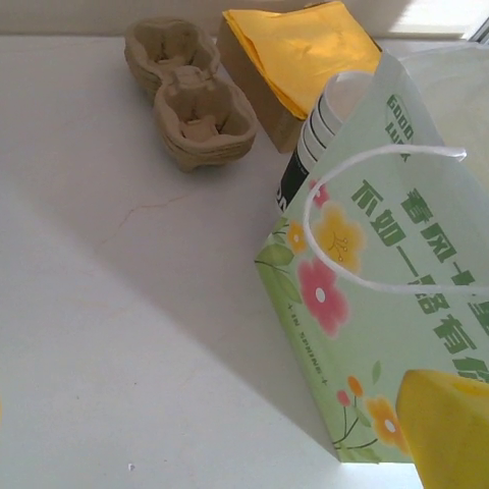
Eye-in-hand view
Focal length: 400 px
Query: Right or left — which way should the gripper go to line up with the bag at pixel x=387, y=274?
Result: right
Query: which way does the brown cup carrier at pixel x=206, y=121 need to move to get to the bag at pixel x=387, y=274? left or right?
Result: right
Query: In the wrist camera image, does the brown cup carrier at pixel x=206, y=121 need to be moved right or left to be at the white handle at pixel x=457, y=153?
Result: right
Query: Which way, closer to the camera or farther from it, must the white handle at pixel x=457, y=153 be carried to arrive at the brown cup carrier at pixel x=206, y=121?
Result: farther
